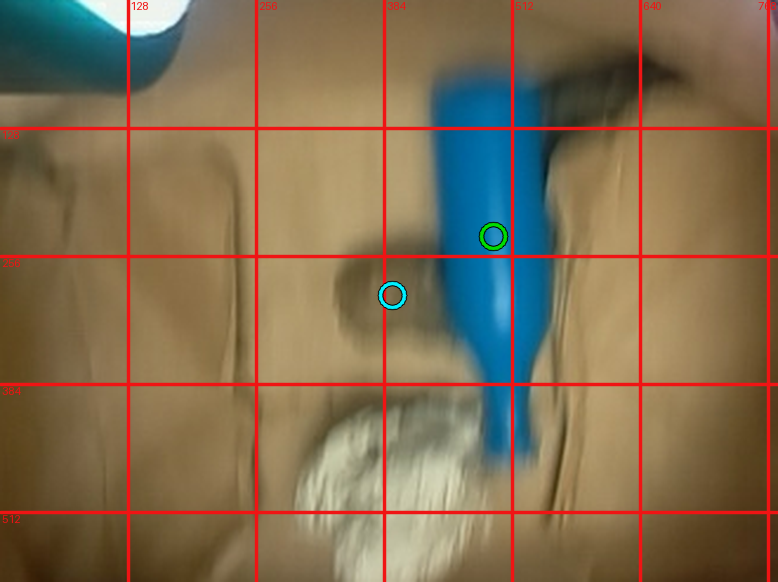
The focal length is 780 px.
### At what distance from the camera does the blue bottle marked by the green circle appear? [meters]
0.218

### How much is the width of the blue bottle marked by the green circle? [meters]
0.031

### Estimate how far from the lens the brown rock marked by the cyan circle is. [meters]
0.220

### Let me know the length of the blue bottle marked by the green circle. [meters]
0.111

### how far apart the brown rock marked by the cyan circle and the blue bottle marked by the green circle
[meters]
0.033

